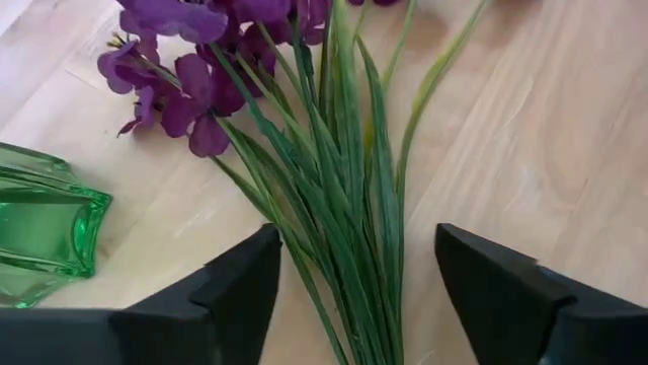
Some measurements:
How much distance separates the camera from the surface at (365,76)? 5.2 inches
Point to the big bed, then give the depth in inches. The camera can't see the big bed from here.
Say the depth of the surface at (256,115). 4.9 inches
